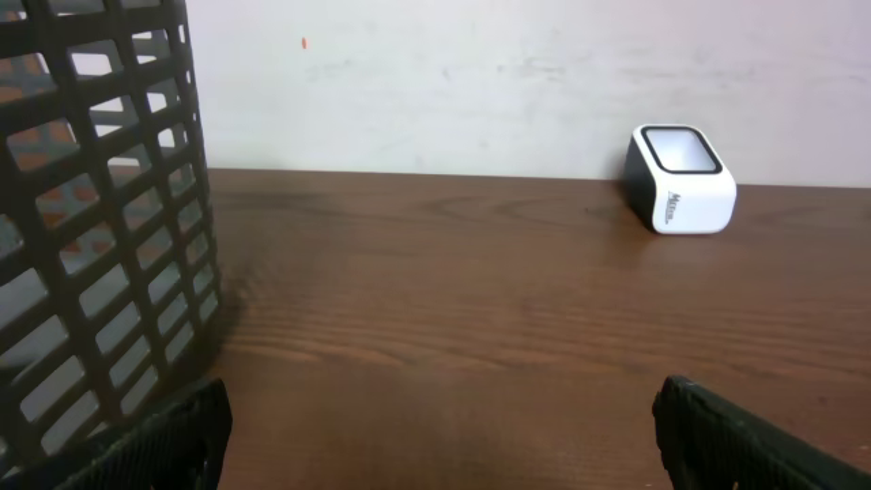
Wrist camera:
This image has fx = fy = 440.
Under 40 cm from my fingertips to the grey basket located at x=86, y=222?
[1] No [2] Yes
2

